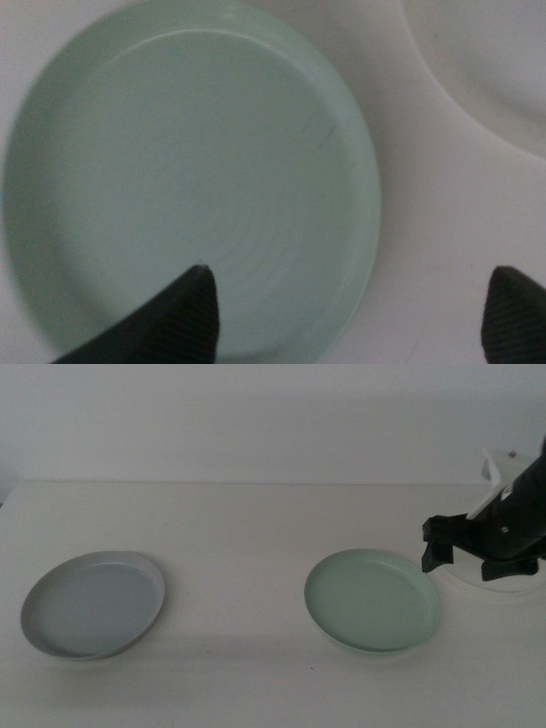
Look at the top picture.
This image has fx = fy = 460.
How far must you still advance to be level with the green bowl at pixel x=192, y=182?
About 10.5 cm along the axis.

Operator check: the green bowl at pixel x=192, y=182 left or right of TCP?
Left!

